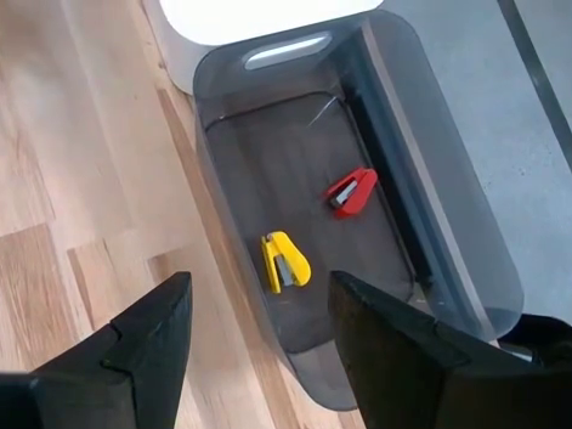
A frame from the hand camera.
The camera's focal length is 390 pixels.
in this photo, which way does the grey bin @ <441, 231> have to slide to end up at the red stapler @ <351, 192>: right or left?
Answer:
left
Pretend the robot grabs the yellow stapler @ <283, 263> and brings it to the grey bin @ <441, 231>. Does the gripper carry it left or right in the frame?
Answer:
right
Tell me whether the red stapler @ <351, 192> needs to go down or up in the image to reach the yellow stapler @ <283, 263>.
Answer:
down
